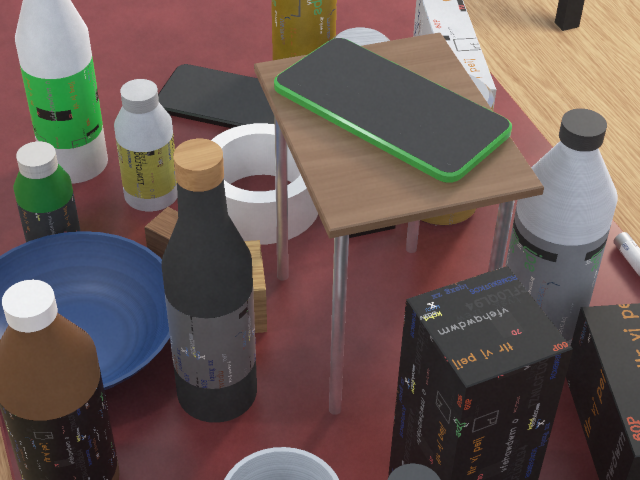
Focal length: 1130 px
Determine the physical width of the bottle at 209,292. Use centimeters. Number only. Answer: 5.8
